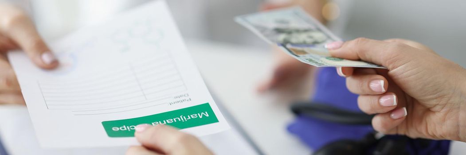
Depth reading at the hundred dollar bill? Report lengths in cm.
About 44.2 centimeters

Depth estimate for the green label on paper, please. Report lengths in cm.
About 36.1 centimeters

